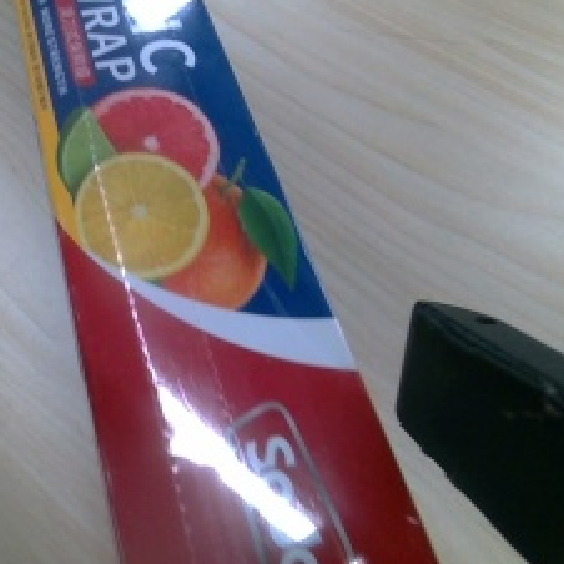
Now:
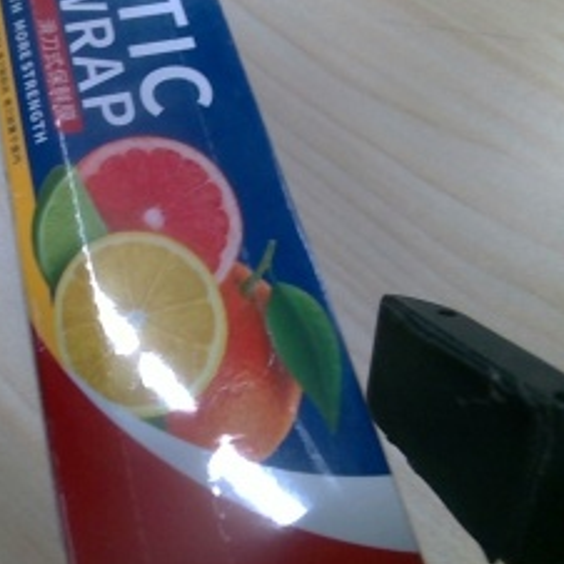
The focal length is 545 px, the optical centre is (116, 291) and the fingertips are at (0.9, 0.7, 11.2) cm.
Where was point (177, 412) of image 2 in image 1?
[171, 276]
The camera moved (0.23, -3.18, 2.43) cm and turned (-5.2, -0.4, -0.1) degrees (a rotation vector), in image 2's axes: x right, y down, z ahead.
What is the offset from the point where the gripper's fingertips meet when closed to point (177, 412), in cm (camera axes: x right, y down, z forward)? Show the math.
Match in image 1: (171, 276)
Lens distortion: small
With the camera's turn undone = (171, 276) rotated by (5.2, 0.4, 0.1) degrees = (175, 226)
Parallax in y = 226 - 412 = -186 px
Pixels from centre = 226 - 291 = -65 px
Depth = (focal length · move down - pixels from centre · move ahead) / parallax = (545 · (-3.18) - (-65) · 2.43) / (-186) = (-1733.1 - (-157.95)) / (-186) = -1575.15 / (-186) = 8.5 cm
Right of the camera = (x - centre x) · depth / focal length = (177 - 116) · 8.5 / 545 = 1.0 cm
Down from the camera = (y - centre y) · depth / focal length = (412 - 291) · 8.5 / 545 = 1.9 cm
Offset = (right, down, depth) - fingertips = (1.0, 1.9, 8.5) - (0.9, 0.7, 11.2) = (0.1, 1.2, -2.7) cm
Between the fingers? maybe
